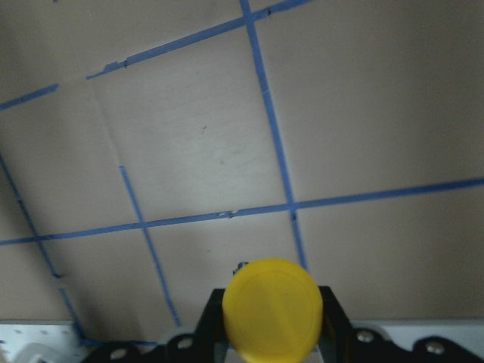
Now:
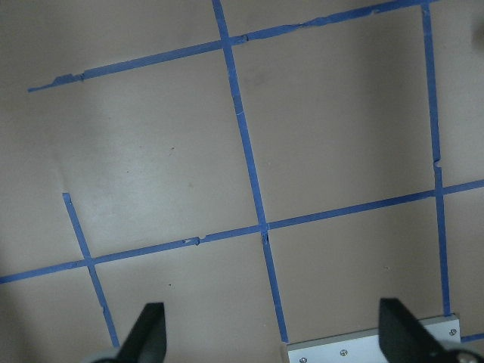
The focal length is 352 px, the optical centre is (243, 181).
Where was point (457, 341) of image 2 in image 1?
out of view
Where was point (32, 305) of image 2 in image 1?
out of view
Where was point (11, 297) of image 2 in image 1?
out of view
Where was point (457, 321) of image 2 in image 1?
out of view
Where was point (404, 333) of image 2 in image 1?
on the gripper
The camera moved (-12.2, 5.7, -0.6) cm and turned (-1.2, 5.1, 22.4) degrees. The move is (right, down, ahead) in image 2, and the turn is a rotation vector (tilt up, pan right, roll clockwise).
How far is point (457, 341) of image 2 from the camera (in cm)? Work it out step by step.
Match in image 1: out of view, so can't triangulate
Depth by eye ≈ 51.8 cm
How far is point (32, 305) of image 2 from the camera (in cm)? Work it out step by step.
Match in image 1: out of view, so can't triangulate
Depth by eye ≈ 50.8 cm
